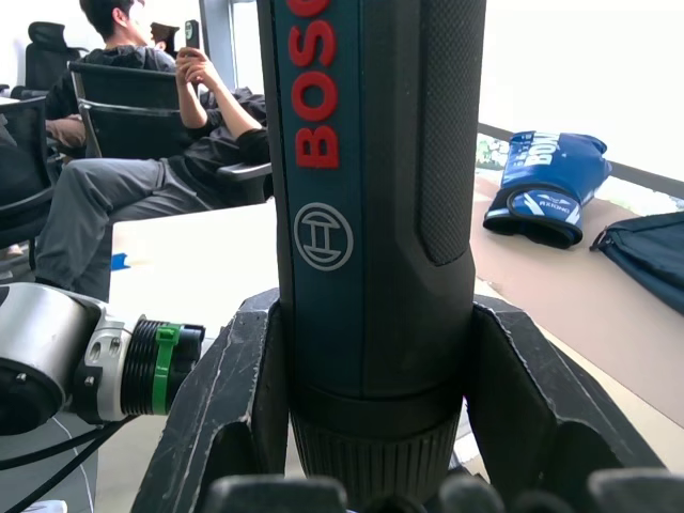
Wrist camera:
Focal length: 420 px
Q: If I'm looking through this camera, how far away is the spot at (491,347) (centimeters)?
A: 7.4cm.
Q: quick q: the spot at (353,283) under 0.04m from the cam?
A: No.
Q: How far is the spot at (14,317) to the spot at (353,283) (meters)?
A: 0.229m.
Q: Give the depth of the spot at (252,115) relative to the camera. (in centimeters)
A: 142.4cm.
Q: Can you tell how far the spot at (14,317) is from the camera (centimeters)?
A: 21.6cm.
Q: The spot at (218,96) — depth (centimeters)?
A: 124.1cm.
